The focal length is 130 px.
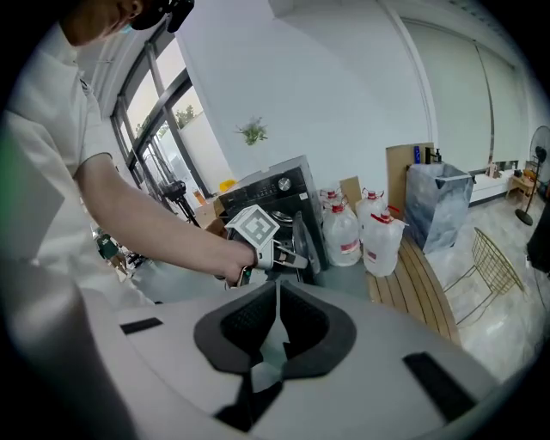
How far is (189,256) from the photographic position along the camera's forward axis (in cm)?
18.6

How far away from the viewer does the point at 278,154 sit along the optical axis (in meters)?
1.262

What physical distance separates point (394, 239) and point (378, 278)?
1.251 ft

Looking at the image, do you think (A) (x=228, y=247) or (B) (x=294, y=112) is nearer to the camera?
(A) (x=228, y=247)

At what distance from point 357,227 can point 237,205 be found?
0.822m

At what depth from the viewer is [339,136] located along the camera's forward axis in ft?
3.379

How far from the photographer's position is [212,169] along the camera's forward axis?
184.0 centimetres

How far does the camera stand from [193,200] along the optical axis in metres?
2.262

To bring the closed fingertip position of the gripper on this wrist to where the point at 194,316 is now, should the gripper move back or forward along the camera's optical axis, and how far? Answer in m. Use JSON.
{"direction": "back", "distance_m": 0.054}

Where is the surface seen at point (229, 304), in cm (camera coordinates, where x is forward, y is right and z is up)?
(6.9, -3.0, -5.2)

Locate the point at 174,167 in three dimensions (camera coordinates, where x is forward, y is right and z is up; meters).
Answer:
(1.988, -1.930, 0.989)

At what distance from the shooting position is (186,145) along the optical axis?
170.1 cm

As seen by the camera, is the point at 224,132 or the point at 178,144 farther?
the point at 178,144

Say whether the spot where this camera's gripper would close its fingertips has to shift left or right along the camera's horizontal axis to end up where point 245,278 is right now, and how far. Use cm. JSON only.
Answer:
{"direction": "left", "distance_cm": 5.3}

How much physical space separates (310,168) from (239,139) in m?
0.832

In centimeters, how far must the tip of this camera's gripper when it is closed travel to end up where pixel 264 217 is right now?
14.9

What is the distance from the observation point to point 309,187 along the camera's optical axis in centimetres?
74.3

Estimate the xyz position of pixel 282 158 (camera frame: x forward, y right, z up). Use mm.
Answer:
(1275, 51, 631)

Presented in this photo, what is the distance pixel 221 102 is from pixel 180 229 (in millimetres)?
1609

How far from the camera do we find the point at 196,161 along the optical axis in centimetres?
182.6

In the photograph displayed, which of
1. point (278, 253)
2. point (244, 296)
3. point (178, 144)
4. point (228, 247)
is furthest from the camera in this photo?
point (178, 144)

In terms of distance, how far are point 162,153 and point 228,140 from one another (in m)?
1.759

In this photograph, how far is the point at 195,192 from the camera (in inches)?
72.86

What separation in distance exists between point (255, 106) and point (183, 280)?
2.359m

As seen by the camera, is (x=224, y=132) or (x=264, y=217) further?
(x=224, y=132)

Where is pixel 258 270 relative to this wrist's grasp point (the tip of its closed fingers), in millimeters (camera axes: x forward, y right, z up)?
(122, -28, -40)

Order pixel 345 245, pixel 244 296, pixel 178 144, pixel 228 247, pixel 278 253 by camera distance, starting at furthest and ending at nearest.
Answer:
pixel 178 144 > pixel 345 245 > pixel 278 253 > pixel 228 247 > pixel 244 296
